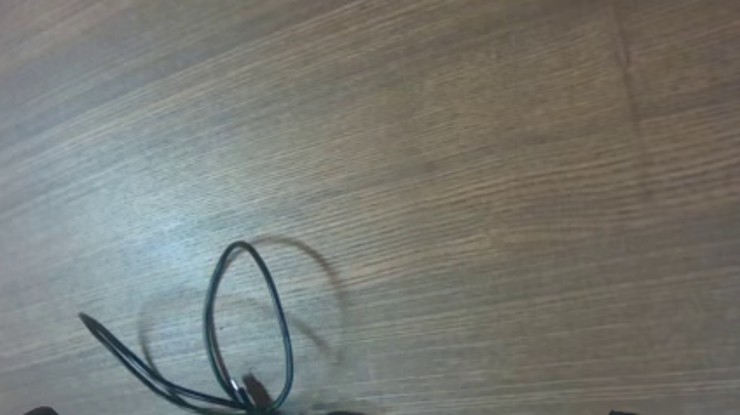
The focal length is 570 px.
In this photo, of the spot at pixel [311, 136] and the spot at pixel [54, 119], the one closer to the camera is the spot at pixel [311, 136].
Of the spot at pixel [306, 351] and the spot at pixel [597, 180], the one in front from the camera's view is the spot at pixel [597, 180].
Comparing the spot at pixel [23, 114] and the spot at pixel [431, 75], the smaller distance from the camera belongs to the spot at pixel [431, 75].
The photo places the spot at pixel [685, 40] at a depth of 26.2 centimeters.
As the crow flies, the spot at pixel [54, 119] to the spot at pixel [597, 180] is 34.0 centimeters.
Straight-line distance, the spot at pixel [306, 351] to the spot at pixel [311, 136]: 12.0 centimeters.
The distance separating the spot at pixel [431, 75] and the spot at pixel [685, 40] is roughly 11.5 centimeters.
